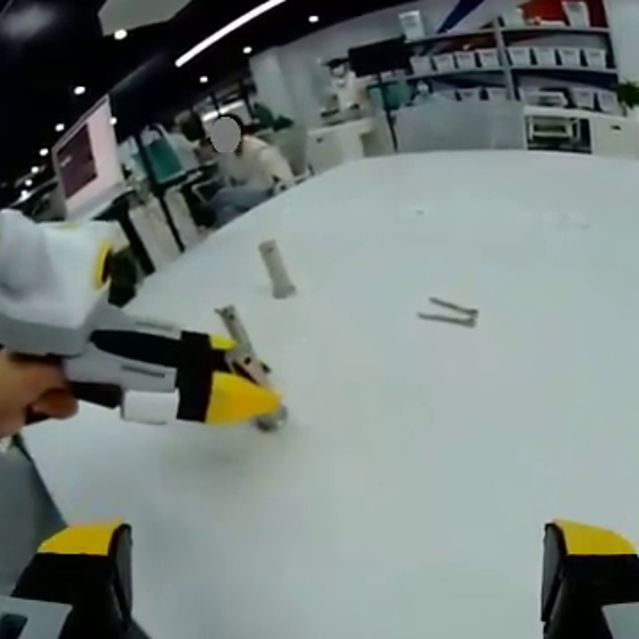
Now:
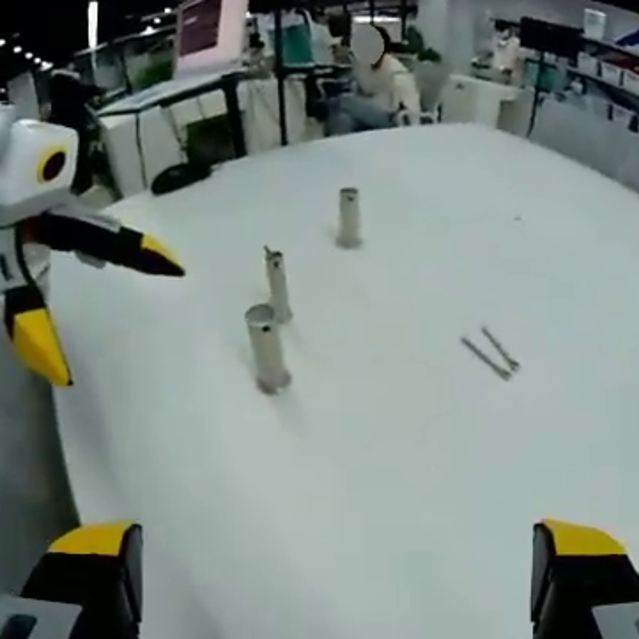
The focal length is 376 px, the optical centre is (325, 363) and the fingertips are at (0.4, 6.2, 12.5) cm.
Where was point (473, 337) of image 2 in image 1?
[427, 309]
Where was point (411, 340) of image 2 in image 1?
[375, 335]
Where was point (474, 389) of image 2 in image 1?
[447, 346]
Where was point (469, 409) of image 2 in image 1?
[453, 360]
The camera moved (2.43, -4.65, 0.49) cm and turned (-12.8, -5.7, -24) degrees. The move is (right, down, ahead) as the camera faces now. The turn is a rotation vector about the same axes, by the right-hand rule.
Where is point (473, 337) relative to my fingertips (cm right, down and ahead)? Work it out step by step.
Same point in image 1: (427, 309)
Lens distortion: small
Corrected for the turn = (427, 309) rotated by (12.8, 5.7, 24) degrees = (506, 278)
Shift in y = 278 − 337 = -59 px
Pixels from centre = 278 − 363 = -85 px
Depth = (focal length × move down − pixels from centre × move ahead) ÷ shift = (376 × (-4.65) − (-85) × 0.49) ÷ (-59) = (-1748.4 − (-41.65)) ÷ (-59) = -1706.75 ÷ (-59) = 28.9 cm
Right of the camera ≈ 12.1 cm
Down from the camera ≈ -2.1 cm
From the fingertips = (right, down, depth) − fingertips = (12.1, -2.1, 28.9) − (0.4, 6.2, 12.5) = (11.7, -8.3, 16.4) cm
Between the fingers? no
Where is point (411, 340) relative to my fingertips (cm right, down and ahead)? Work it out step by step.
Same point in image 1: (375, 335)
Lens distortion: small
Corrected for the turn = (375, 335) rotated by (12.8, 5.7, 24) degrees = (441, 281)
Shift in y = 281 − 340 = -59 px
Pixels from centre = 281 − 363 = -82 px
Depth = (focal length × move down − pixels from centre × move ahead) ÷ shift = (376 × (-4.65) − (-82) × 0.49) ÷ (-59) = (-1748.4 − (-40.18)) ÷ (-59) = -1708.22 ÷ (-59) = 29.0 cm
Right of the camera ≈ 6.8 cm
Down from the camera ≈ -1.8 cm
From the fingertips = (right, down, depth) − fingertips = (6.8, -1.8, 29.0) − (0.4, 6.2, 12.5) = (6.4, -8.0, 16.5) cm
Between the fingers? no
